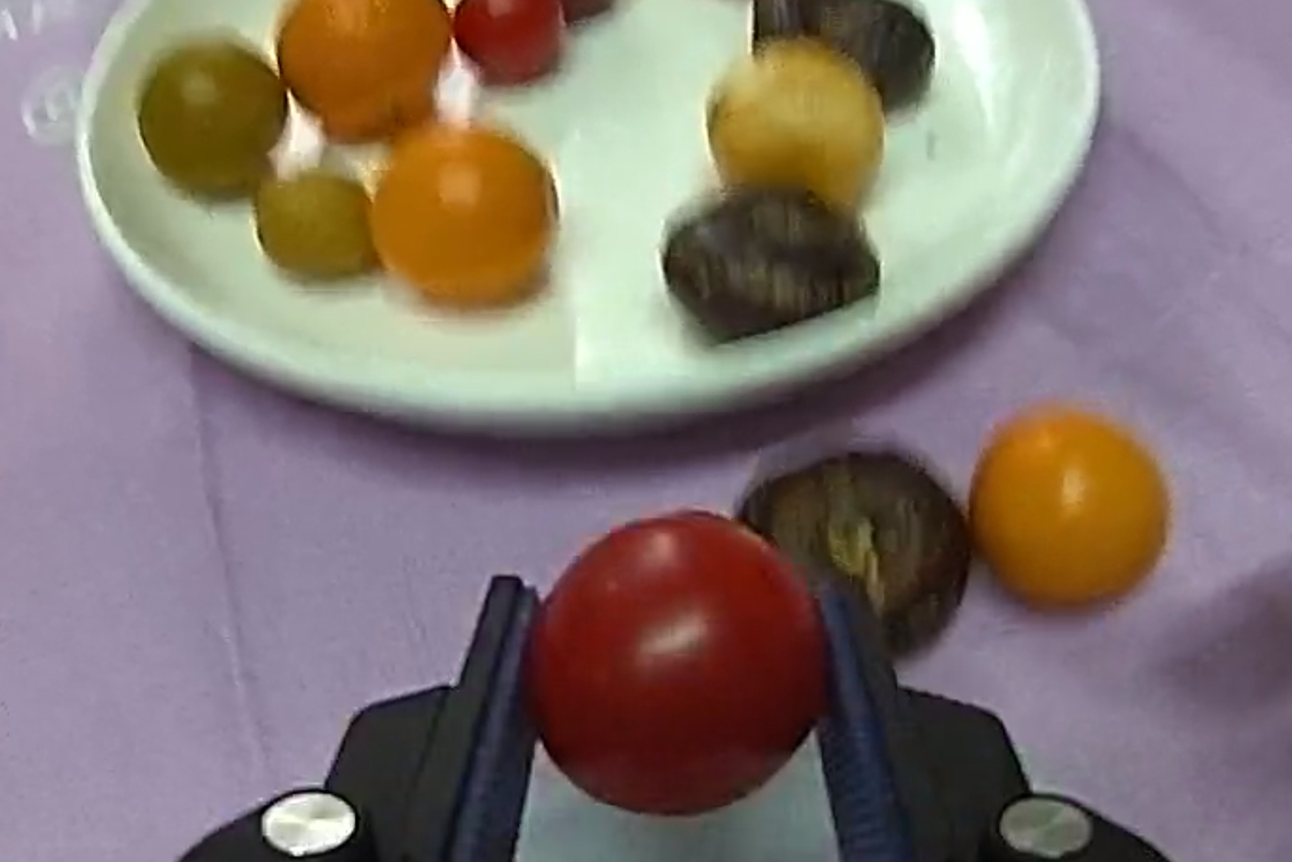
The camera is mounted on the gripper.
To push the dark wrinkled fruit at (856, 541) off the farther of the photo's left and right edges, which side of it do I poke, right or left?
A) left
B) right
B)

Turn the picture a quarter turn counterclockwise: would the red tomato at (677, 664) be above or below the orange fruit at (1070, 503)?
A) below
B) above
A)

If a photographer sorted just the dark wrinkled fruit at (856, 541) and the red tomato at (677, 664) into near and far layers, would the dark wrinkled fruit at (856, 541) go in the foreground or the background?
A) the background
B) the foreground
A)

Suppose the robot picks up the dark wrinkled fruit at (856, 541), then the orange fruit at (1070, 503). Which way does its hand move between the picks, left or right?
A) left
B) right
B)

